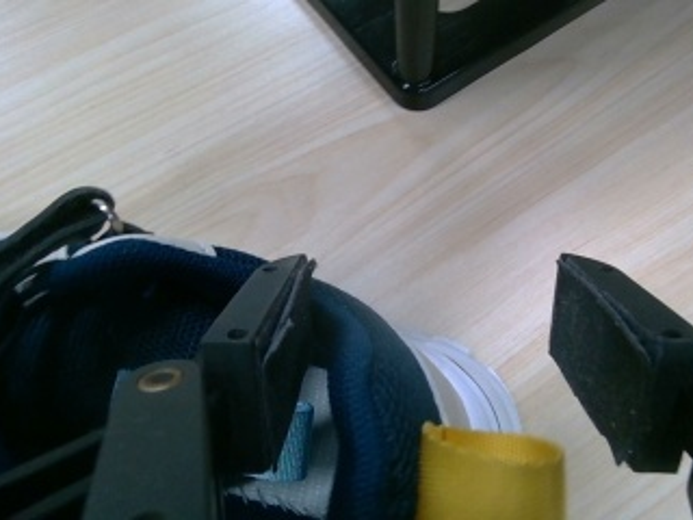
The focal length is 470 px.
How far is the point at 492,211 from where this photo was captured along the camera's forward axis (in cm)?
19.1

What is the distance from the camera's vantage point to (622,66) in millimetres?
206

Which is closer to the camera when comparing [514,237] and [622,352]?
[622,352]

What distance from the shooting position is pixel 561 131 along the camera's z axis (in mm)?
199

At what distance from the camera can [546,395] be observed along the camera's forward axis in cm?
16.5

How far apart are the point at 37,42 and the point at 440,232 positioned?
0.220 m

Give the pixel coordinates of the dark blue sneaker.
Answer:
[362, 367]

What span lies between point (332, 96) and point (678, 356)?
185 millimetres

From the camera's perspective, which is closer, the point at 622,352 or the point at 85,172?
the point at 622,352

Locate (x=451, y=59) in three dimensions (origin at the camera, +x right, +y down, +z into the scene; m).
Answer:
(0.046, -0.088, 0.202)

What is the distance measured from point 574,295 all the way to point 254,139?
0.534 ft

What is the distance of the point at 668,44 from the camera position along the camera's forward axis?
0.207 meters

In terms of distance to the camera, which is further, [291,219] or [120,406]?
[291,219]

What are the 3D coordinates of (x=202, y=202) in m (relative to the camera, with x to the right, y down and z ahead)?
(-0.061, -0.024, 0.206)

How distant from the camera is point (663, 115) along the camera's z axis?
0.196 meters

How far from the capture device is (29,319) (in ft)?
0.492

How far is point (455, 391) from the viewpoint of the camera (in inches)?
6.33

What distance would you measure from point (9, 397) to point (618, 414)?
0.157m
